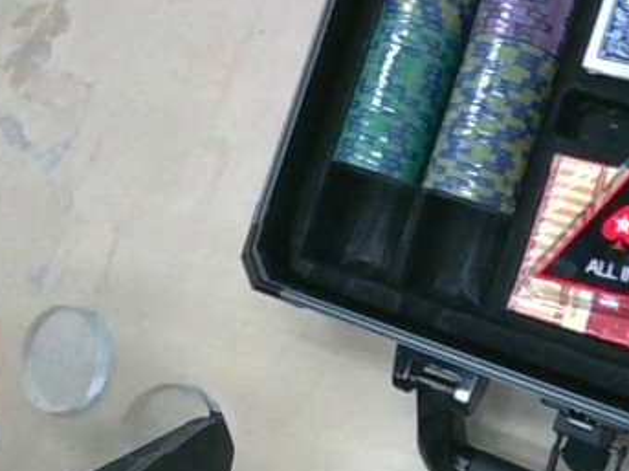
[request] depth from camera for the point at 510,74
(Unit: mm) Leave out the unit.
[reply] 306
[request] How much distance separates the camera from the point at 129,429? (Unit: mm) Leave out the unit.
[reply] 441
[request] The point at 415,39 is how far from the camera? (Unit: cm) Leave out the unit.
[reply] 33.2
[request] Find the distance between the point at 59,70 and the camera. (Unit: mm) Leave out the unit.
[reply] 510
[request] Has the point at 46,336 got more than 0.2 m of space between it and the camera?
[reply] Yes
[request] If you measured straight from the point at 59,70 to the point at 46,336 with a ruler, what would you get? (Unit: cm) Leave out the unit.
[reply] 15.8
